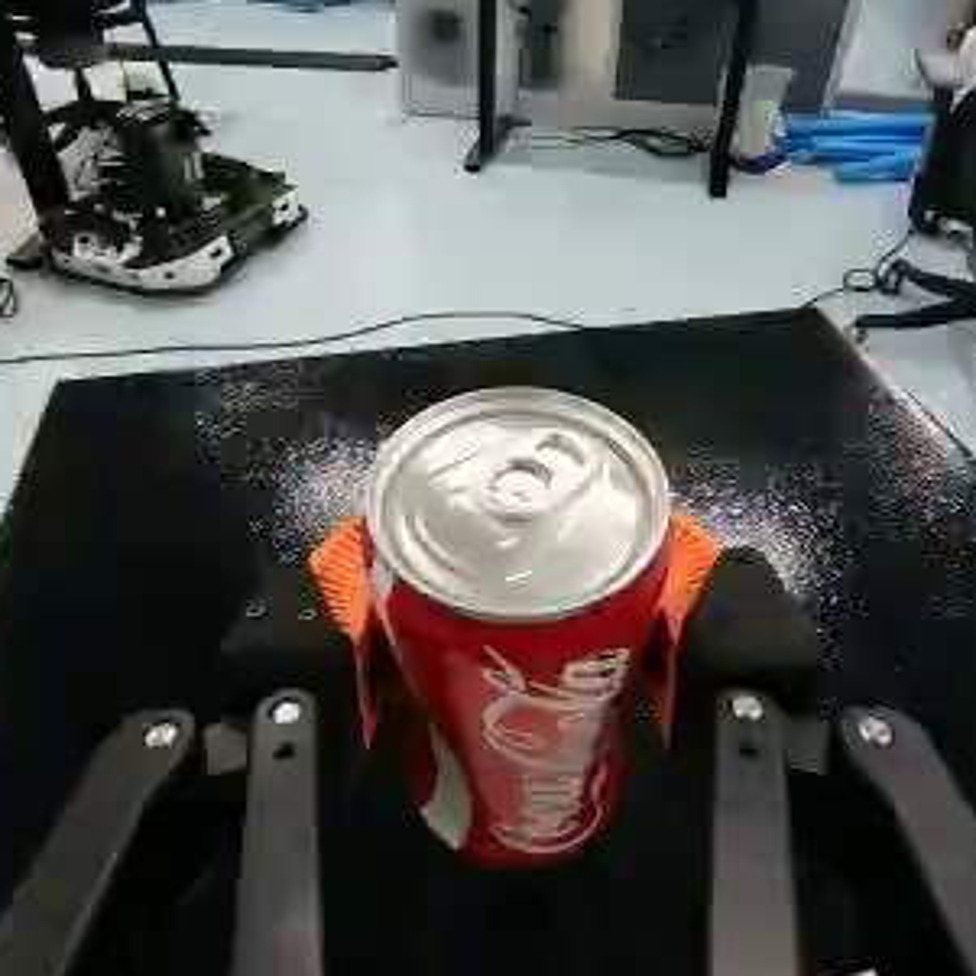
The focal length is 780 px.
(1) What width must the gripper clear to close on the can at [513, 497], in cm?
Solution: approximately 4.7 centimetres
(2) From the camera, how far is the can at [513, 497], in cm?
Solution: approximately 13.7 centimetres
